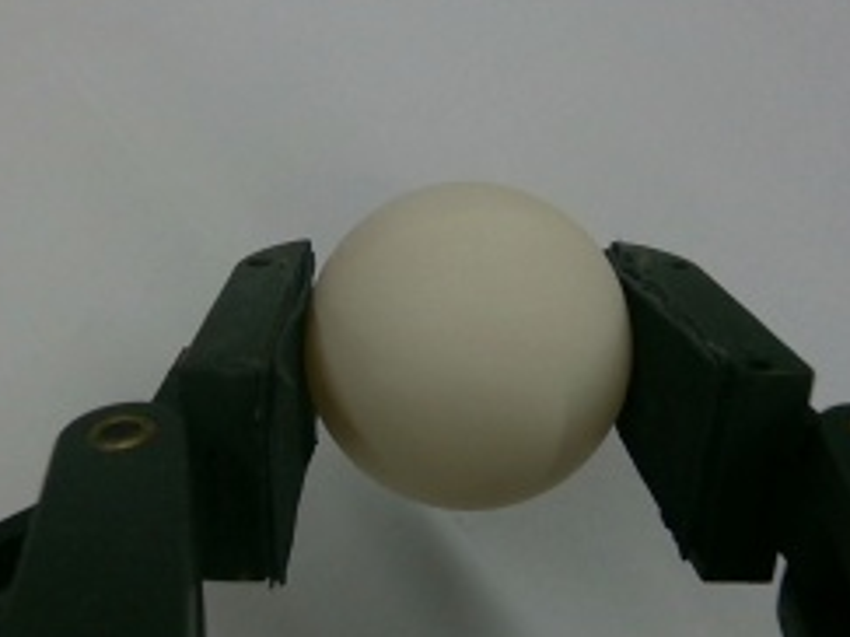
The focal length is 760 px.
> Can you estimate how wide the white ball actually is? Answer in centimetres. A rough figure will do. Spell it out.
four centimetres
